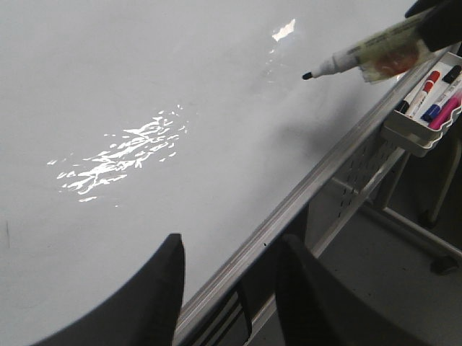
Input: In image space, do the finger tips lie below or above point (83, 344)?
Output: The finger tips appear above point (83, 344) in the image.
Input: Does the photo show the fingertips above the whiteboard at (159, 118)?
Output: No.
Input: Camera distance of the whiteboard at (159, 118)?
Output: 0.276 m.
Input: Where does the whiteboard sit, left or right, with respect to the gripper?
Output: For the whiteboard, it's left.
